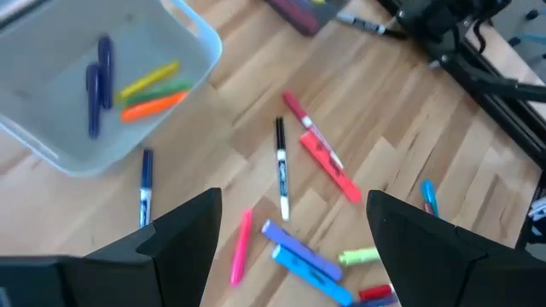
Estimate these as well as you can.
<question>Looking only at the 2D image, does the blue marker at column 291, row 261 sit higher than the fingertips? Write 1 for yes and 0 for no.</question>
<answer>0.</answer>
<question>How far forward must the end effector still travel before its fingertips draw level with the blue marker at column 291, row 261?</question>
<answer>176 mm.</answer>
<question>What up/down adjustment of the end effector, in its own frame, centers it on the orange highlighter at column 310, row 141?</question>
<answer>54 mm down.</answer>
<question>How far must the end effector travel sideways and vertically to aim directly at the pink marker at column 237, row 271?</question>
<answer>55 mm left and 182 mm down.</answer>
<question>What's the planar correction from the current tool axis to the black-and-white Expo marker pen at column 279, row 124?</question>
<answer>5 mm left and 33 mm down.</answer>
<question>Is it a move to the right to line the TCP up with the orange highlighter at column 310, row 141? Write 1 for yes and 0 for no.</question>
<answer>1</answer>
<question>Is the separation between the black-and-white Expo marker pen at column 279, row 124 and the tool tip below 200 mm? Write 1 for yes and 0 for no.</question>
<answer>0</answer>
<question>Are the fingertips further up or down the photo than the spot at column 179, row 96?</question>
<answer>Down.</answer>
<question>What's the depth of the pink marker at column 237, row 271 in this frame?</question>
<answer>323 mm.</answer>
